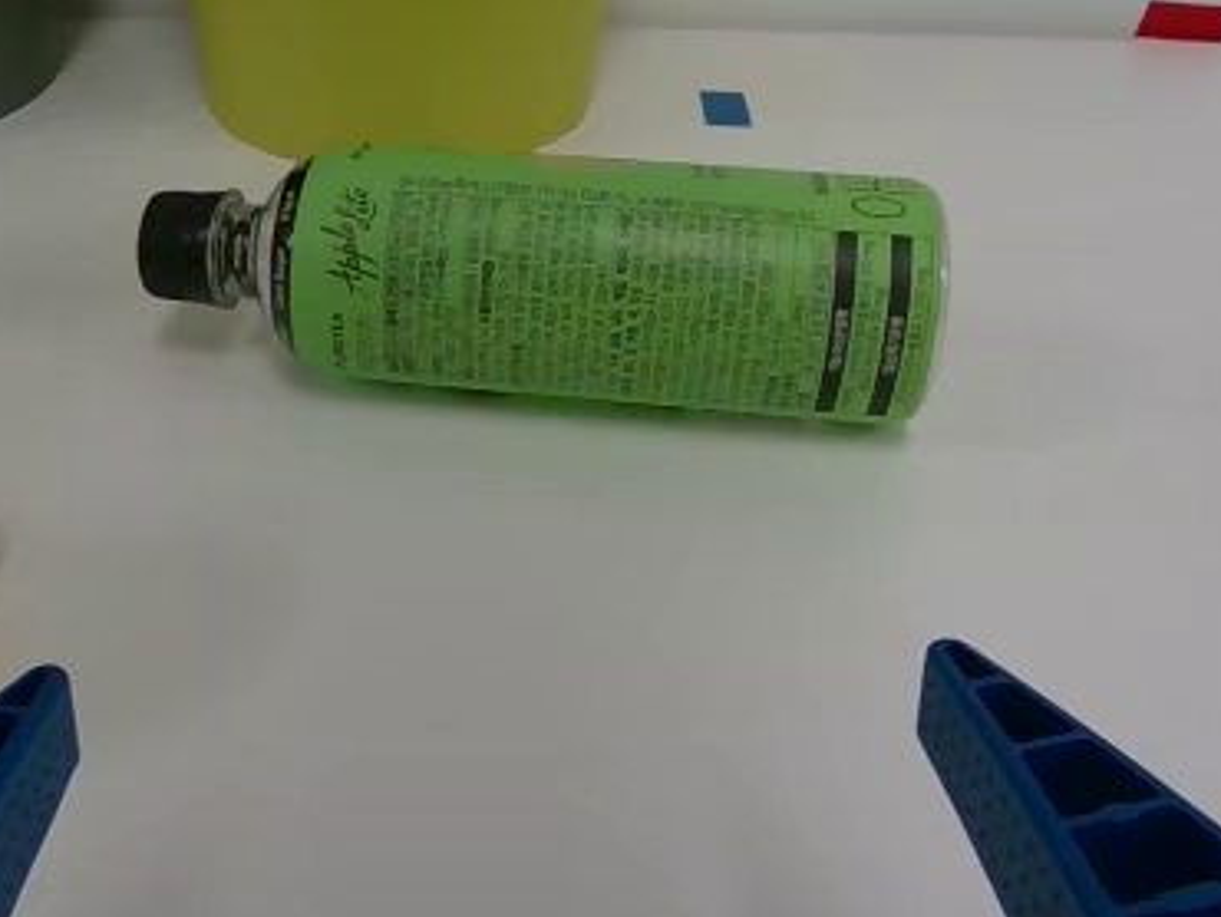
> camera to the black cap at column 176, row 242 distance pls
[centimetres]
~34.3 centimetres
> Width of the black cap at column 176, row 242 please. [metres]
~0.026 metres
